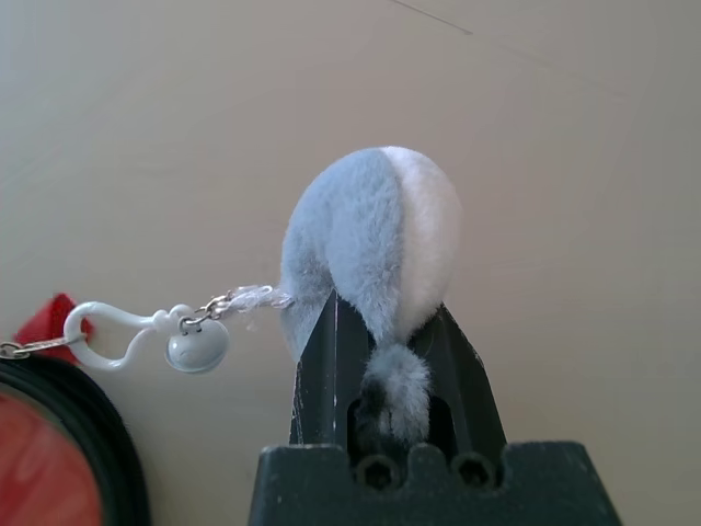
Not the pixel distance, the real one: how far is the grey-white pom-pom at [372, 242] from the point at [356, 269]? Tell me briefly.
It's about 0.7 cm.

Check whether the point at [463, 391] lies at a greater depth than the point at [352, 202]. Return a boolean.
False

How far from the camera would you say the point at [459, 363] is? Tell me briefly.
8.8 cm, roughly.

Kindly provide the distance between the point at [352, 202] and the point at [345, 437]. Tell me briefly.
Just about 5.5 cm.

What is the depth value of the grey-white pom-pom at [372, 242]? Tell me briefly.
9.7 cm.

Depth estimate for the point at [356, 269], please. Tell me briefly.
The point at [356, 269] sits about 9.9 cm away.

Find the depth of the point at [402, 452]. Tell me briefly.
That's 7.8 cm.

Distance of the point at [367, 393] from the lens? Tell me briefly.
8.4 cm from the camera.

